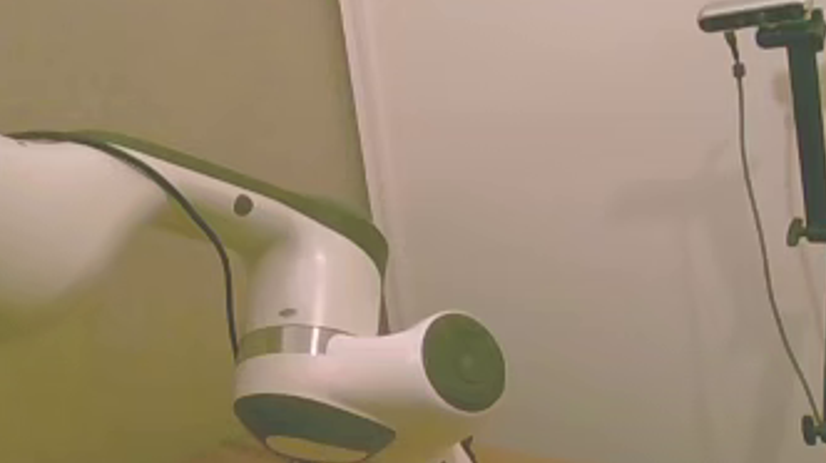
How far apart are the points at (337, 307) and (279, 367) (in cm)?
5.7
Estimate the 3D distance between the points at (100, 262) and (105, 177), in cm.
5.0
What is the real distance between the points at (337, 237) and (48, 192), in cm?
22.0
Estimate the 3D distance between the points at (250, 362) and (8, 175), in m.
0.213
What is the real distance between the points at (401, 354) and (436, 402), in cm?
3.8
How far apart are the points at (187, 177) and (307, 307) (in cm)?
11.5
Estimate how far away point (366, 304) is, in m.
0.670
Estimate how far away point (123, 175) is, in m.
0.546
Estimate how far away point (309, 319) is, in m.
0.642
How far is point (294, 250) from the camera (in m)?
0.663
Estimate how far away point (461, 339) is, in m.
0.644
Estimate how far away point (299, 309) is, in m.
0.645
